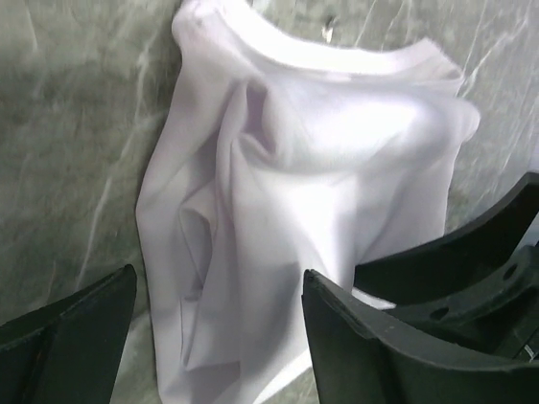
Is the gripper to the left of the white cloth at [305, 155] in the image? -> Yes
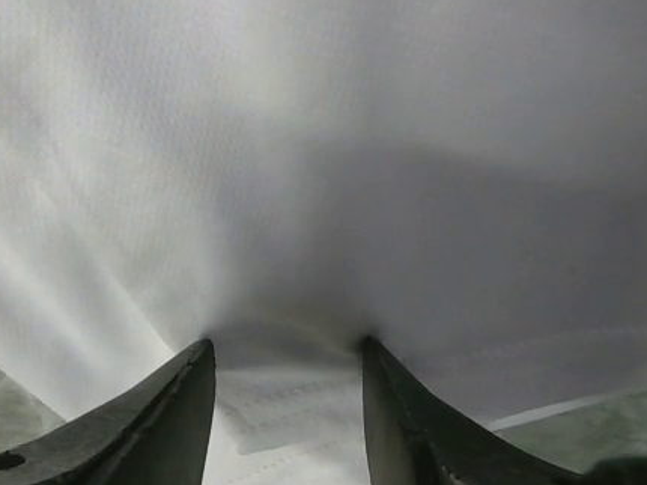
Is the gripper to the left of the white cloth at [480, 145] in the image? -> Yes
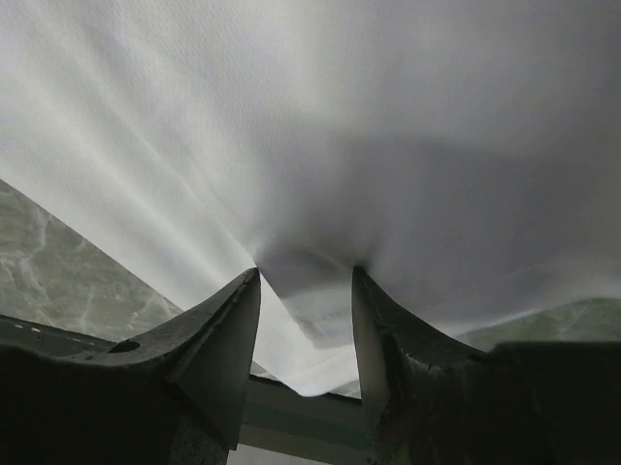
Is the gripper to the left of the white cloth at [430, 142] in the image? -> Yes
